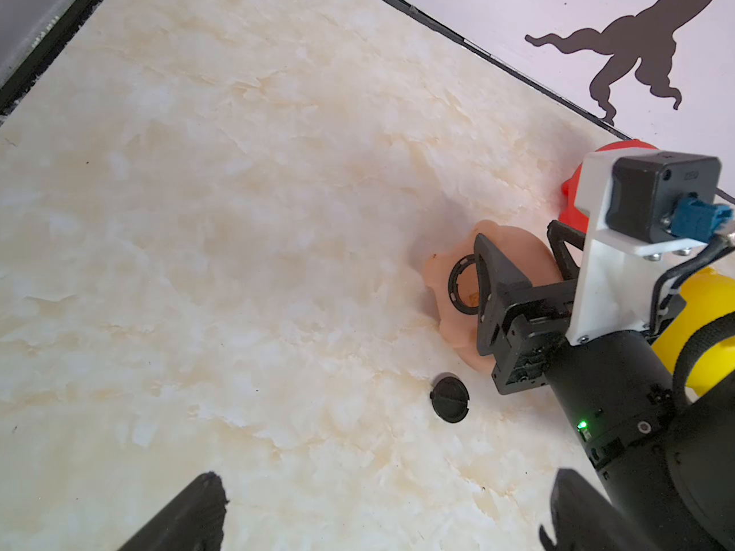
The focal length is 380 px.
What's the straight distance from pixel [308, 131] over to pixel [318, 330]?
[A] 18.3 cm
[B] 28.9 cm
A
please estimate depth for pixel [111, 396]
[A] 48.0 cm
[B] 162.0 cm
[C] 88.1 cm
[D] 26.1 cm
D
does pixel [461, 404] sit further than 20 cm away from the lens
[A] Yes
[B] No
A
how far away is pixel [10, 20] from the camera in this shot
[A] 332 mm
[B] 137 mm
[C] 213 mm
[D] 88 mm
A
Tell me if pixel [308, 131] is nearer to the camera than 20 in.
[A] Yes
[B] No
A
